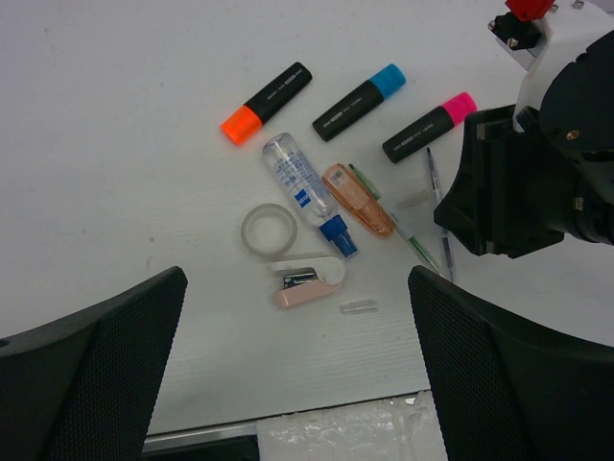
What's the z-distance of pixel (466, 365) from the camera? ~97 mm
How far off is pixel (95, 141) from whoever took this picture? ~351 mm
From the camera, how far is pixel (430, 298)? ~124 mm
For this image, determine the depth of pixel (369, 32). ~396 mm
